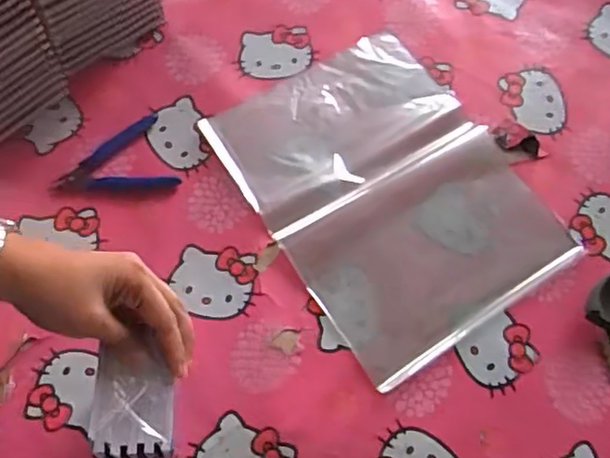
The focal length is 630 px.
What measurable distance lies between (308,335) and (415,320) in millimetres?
101

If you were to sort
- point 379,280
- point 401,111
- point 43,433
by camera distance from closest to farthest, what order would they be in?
point 43,433
point 379,280
point 401,111

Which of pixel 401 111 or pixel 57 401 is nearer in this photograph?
pixel 57 401

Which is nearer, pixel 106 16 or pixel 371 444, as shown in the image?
pixel 371 444

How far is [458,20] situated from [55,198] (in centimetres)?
49.2

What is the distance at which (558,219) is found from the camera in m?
0.656

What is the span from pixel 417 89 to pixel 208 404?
0.402 meters

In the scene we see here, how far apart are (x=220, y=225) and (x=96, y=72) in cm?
22.8

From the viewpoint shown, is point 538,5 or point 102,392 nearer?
point 102,392

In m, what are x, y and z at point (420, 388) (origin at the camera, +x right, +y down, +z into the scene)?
(0.105, 0.145, 0.583)

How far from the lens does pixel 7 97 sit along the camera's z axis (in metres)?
0.622

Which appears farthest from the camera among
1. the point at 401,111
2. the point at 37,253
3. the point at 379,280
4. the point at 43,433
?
the point at 401,111

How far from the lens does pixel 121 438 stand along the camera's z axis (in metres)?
0.424

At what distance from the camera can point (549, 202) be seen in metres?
0.662

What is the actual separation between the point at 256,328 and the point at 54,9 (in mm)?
362

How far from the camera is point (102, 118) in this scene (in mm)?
664

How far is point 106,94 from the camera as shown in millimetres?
675

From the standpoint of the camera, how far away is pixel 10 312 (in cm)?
57.6

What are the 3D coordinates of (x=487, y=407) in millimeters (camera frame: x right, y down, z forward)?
(165, 161, 582)

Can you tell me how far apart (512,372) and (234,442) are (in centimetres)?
26.3

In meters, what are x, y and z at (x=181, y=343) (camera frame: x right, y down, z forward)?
(-0.086, 0.081, 0.440)

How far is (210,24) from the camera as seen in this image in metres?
0.717

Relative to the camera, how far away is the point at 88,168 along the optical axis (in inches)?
25.06
